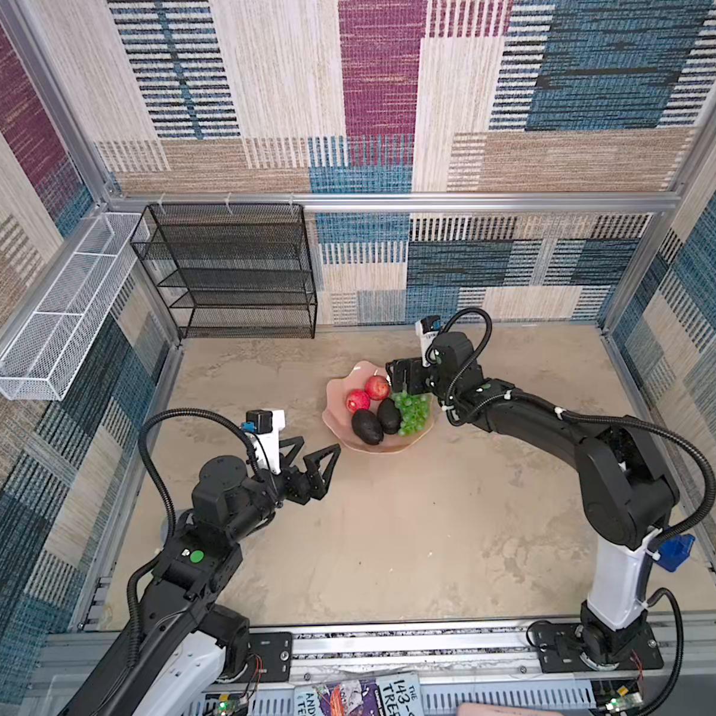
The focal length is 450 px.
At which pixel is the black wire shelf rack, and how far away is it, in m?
(216, 271), 1.124 m
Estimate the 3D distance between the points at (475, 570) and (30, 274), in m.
0.936
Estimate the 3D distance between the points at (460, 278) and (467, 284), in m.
0.029
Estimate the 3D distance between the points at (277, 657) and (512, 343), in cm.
88.2
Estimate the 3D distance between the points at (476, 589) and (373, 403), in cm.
44.1
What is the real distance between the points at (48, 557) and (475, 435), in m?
0.847
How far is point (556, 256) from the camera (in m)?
1.117
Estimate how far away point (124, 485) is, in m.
1.013
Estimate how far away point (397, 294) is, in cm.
120.0
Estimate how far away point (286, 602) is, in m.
0.808
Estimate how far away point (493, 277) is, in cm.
116.2
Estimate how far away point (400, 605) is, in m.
0.801
